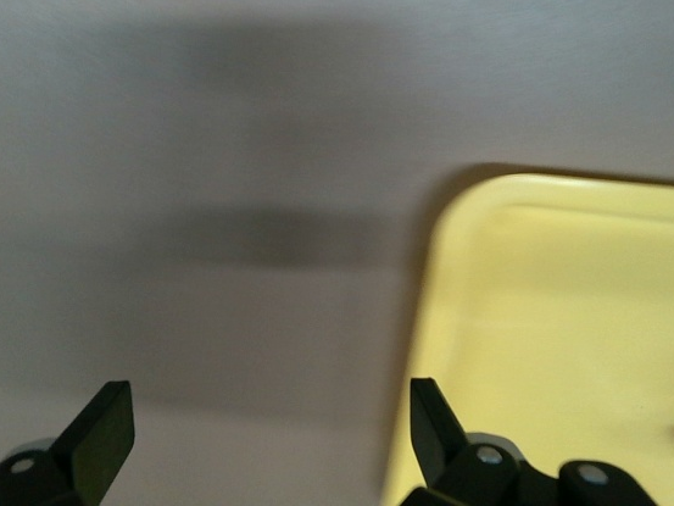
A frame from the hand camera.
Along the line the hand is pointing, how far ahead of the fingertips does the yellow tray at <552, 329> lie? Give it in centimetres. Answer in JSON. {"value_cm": 9.8}
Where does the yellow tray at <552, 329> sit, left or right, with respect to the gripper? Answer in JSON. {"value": "right"}
